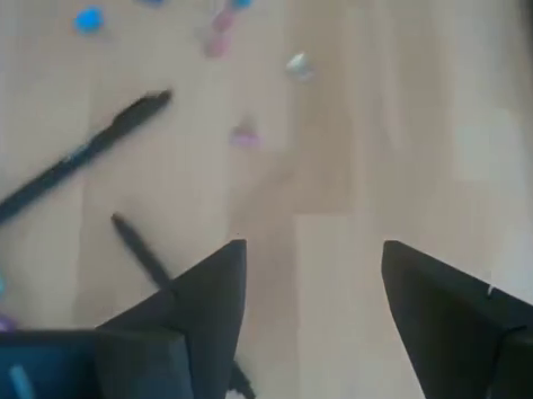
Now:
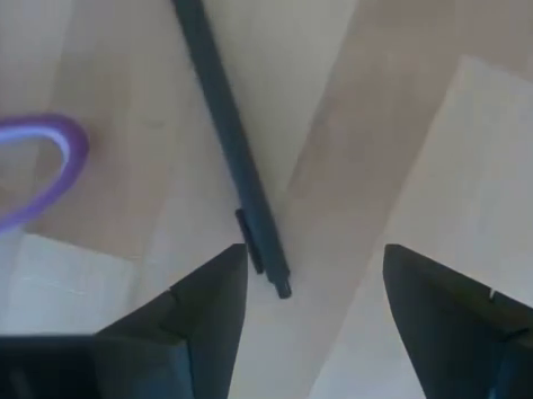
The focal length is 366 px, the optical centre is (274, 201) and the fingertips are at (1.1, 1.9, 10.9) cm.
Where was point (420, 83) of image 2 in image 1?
[279, 237]
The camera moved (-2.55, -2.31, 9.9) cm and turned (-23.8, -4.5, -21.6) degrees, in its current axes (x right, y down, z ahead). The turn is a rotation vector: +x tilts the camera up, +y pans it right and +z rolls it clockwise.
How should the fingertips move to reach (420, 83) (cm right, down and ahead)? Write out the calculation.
Match in image 1: (279, 237)
Lens distortion: small
Corrected for the turn = (279, 237) rotated by (23.8, 4.5, 21.6) degrees = (324, 89)
Shift in x = 324 - 420 = -96 px
Pixels from centre = 324 - 274 = 50 px
Depth = (focal length * move right - pixels from centre * move ahead) / shift = (366 * (-2.55) - 50 * 9.9) / (-96) = (-933.3 - 495) / (-96) = -1428.3 / (-96) = 14.9 cm
Right of the camera = (x - centre x) * depth / focal length = (420 - 274) * 14.9 / 366 = 5.9 cm
Down from the camera = (y - centre y) * depth / focal length = (83 - 201) * 14.9 / 366 = -4.8 cm
Offset = (right, down, depth) - fingertips = (5.9, -4.8, 14.9) - (1.1, 1.9, 10.9) = (4.8, -6.7, 4.0) cm
If I closed now, would that point be between the fingertips? no
